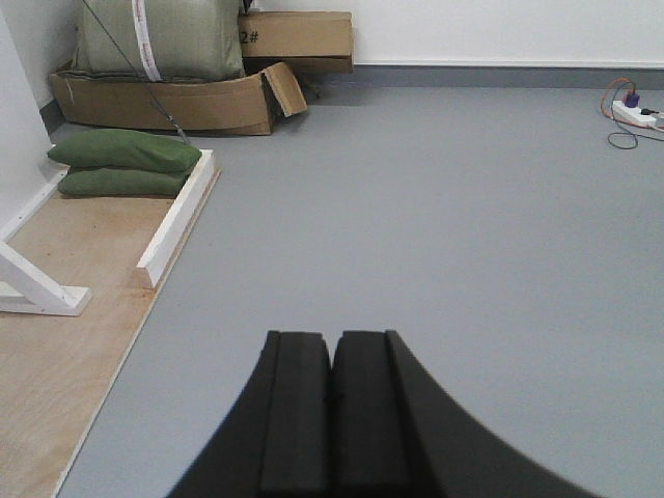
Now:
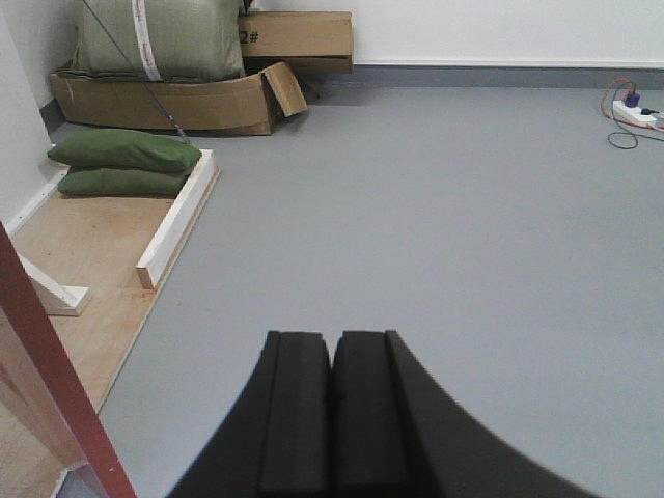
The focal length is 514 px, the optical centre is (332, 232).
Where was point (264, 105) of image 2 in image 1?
[263, 105]
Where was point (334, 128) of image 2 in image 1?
[334, 128]
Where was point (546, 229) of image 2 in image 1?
[546, 229]
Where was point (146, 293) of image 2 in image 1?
[146, 293]
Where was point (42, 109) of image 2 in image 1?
[41, 109]
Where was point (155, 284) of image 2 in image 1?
[154, 284]
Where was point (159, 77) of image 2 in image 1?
[159, 77]
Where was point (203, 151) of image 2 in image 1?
[203, 152]
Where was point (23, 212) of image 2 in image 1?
[23, 212]
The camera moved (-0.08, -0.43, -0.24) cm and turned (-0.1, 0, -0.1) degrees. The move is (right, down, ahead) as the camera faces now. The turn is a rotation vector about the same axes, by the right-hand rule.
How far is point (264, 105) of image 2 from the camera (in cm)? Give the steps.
Match in image 1: (263, 105)
Lens distortion: small
Corrected for the turn = (263, 105) rotated by (0.1, 0, 0.1) degrees = (263, 104)
Parallax in x = 263 − 264 = -1 px, too small to triangulate
Depth by eye ≈ 212.9 cm
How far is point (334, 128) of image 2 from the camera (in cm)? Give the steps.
Match in image 1: (334, 128)
Lens distortion: small
Corrected for the turn = (334, 128) rotated by (0.1, 0, 0.1) degrees = (334, 127)
Parallax in y = 127 − 128 = -1 px, too small to triangulate
Depth by eye ≈ 224.9 cm
